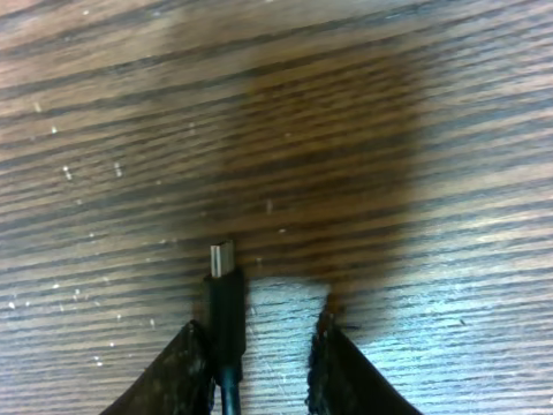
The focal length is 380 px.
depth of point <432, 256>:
8.5 centimeters
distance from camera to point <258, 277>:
9.2 centimeters
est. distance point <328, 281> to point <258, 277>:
1.7 centimeters
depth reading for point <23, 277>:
10.0 centimeters
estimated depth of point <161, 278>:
9.5 centimeters
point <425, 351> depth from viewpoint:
9.5 centimeters
